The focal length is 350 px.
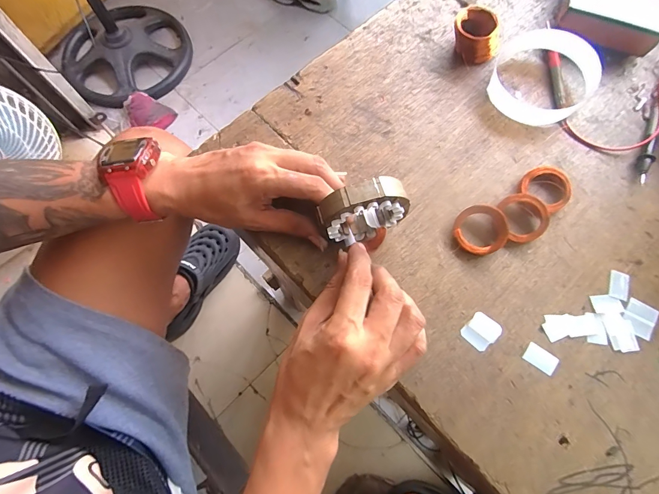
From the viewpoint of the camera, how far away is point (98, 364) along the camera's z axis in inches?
13.97

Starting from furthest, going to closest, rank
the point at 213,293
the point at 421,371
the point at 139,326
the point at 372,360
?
the point at 213,293
the point at 139,326
the point at 421,371
the point at 372,360

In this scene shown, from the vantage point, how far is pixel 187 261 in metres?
0.733

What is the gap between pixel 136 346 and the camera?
386mm

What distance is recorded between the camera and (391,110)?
1.197ft

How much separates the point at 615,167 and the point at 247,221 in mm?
356

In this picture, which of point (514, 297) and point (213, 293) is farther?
point (213, 293)

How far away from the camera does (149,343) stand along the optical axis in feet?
1.305

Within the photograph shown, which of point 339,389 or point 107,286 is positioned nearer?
point 339,389

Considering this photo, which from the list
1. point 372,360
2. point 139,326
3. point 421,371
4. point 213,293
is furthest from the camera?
point 213,293

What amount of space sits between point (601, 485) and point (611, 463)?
0.061 ft

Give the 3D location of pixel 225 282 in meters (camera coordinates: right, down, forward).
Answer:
(-0.239, 0.081, 0.806)

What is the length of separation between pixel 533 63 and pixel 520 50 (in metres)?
0.020

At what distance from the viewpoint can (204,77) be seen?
123.0 cm

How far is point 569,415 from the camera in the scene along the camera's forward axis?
0.273 meters

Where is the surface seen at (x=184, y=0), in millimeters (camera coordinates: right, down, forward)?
(-557, -947, 1345)

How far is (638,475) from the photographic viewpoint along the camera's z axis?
259 millimetres

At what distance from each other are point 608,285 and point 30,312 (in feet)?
1.742

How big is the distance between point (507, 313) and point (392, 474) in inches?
21.68

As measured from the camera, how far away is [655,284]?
30.7cm

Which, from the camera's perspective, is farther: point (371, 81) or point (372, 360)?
point (371, 81)

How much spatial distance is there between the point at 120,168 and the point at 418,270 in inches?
10.17

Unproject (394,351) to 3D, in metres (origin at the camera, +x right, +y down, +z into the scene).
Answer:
(0.046, 0.074, 0.246)
